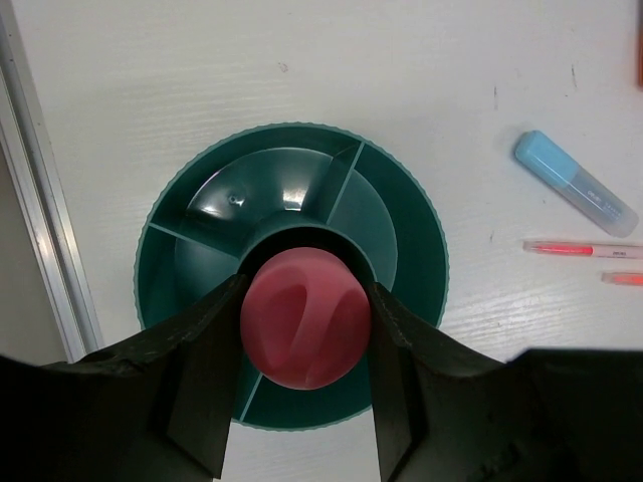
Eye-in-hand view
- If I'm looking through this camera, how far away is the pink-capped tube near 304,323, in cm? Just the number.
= 12.0
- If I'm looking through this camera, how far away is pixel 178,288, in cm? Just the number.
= 22.9
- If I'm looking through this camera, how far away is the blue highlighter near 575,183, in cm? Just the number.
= 28.6
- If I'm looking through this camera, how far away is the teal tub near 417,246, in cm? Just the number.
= 21.8
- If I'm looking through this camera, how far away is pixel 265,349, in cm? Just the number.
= 12.3
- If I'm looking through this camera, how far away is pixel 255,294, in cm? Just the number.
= 12.5
